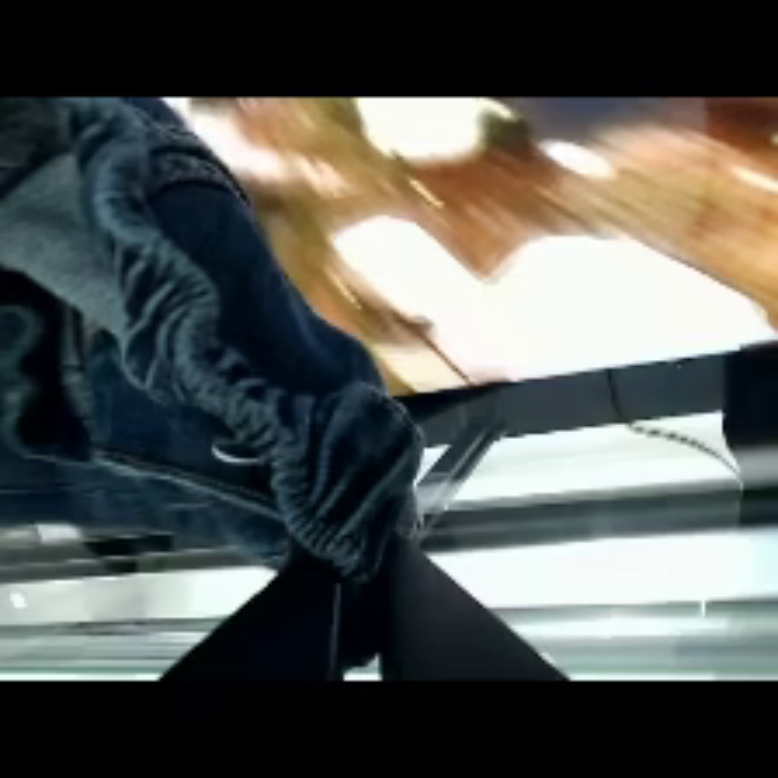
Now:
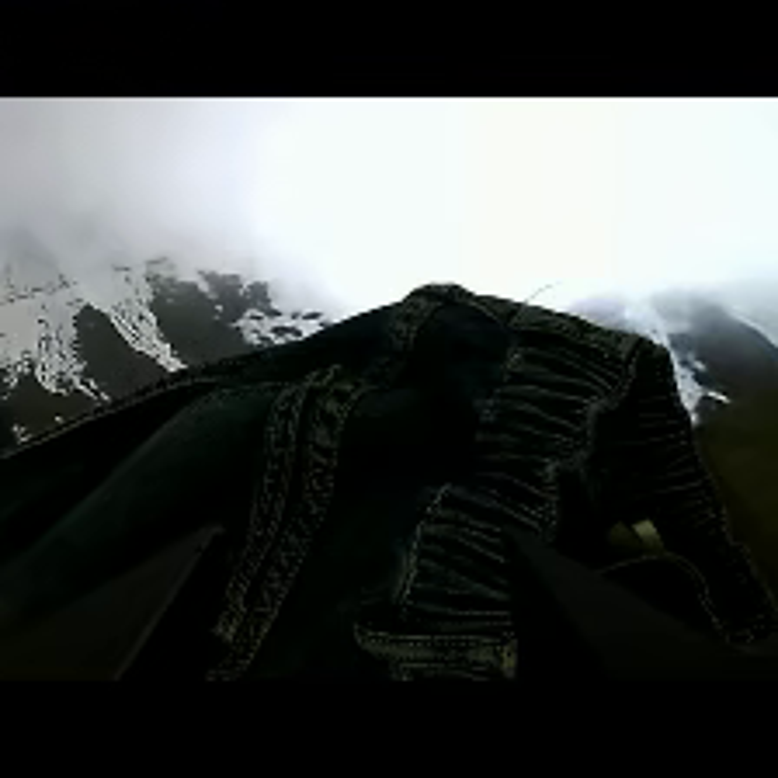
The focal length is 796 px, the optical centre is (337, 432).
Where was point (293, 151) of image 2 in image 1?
out of view
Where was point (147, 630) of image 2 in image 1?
on the gripper
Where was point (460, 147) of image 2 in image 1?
out of view
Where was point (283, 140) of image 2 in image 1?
out of view
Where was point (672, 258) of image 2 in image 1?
out of view
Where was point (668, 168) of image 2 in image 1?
out of view
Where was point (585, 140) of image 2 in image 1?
out of view
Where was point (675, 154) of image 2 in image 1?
out of view
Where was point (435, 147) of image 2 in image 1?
out of view
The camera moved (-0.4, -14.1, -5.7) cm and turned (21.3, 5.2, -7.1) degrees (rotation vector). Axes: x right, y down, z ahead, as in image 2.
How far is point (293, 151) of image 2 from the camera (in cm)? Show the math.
In image 1: out of view, so can't triangulate
Depth ≈ 38.8 cm
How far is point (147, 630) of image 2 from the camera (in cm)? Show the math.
In image 1: it moves with the camera, so can't triangulate
Depth ≈ 14.1 cm
